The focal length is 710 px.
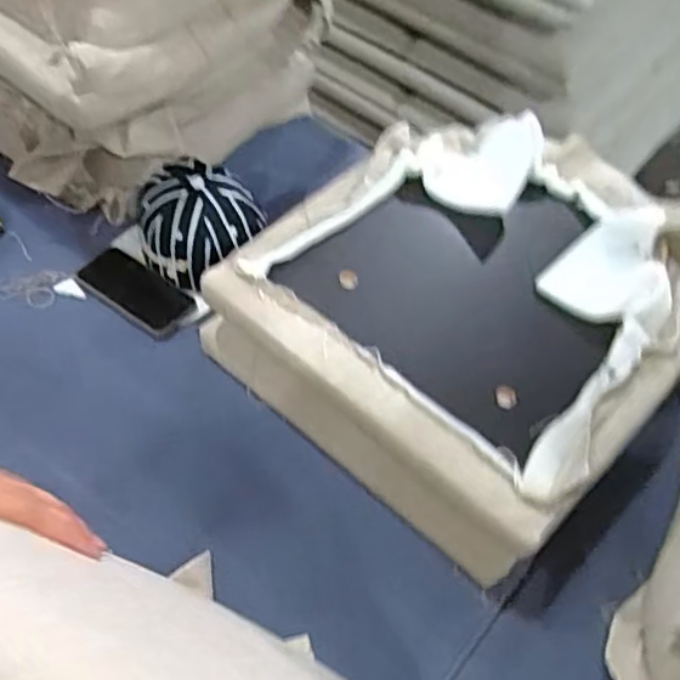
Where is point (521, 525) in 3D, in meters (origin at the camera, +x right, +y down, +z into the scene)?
(0.172, 0.180, 0.687)

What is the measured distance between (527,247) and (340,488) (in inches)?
14.25

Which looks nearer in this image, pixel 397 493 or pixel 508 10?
pixel 397 493

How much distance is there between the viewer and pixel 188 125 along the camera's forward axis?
3.480ft

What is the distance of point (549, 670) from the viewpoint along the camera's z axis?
720 mm

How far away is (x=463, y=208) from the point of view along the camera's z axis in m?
0.923

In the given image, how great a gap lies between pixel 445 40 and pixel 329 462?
3.550ft

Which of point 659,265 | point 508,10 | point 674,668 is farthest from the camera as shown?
point 508,10

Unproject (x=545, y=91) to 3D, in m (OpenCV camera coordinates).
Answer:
(0.373, -0.448, 1.489)

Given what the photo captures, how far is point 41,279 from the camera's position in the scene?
941 millimetres

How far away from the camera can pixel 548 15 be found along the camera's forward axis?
1.402 meters

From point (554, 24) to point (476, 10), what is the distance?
161mm

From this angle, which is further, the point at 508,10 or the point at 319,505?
the point at 508,10

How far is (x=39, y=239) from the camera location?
3.205ft

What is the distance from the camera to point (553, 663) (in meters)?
0.726

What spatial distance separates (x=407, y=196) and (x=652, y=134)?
51.72 inches

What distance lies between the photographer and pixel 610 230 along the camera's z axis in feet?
2.965

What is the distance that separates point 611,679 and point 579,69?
113.5 centimetres

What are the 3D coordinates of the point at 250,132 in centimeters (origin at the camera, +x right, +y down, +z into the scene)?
(-14.9, -32.2, 119.6)

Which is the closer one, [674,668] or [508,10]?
[674,668]

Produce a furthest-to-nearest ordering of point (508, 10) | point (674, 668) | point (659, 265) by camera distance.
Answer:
point (508, 10), point (659, 265), point (674, 668)

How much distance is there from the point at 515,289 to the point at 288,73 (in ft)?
1.824

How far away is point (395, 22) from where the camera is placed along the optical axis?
1.631 meters
